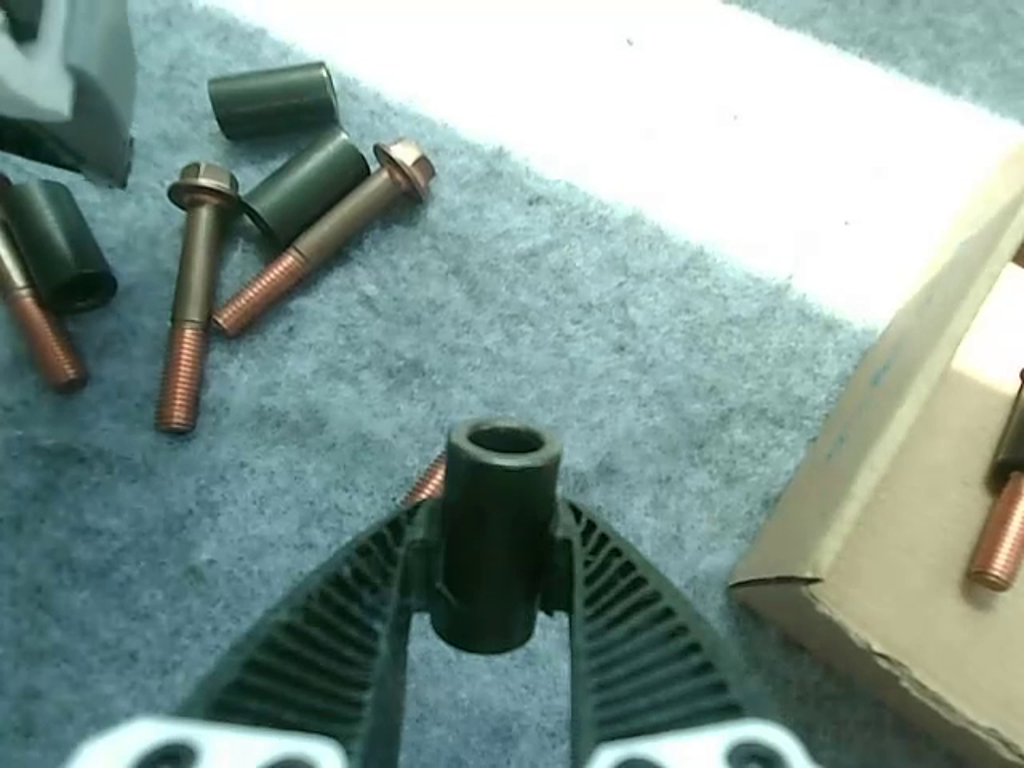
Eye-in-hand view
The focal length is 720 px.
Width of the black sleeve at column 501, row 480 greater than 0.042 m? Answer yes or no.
No
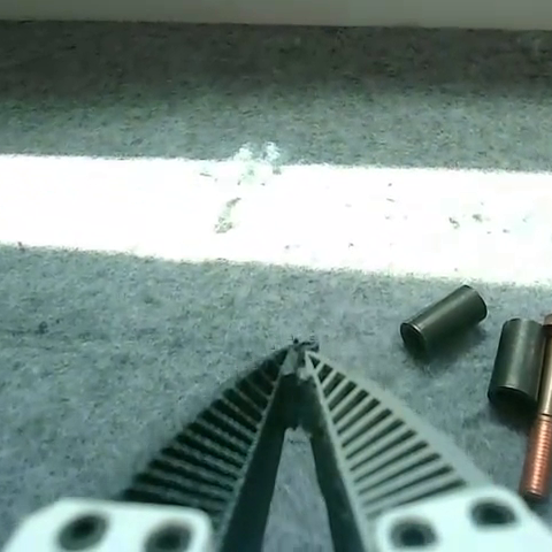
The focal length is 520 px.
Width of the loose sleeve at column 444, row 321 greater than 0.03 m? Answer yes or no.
No
